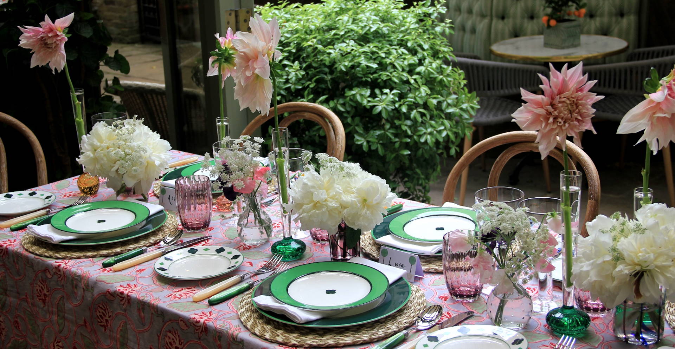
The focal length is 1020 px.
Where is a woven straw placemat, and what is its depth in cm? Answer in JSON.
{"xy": [98, 249], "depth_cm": 230.5}
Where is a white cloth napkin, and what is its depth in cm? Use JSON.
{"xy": [322, 313], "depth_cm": 191.6}
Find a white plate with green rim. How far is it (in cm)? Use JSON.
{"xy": [329, 285], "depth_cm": 203.1}
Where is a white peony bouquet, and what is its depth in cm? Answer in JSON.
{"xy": [338, 196], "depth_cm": 204.3}
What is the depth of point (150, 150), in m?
2.56
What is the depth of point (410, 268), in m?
2.10
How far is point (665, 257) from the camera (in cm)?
172.4
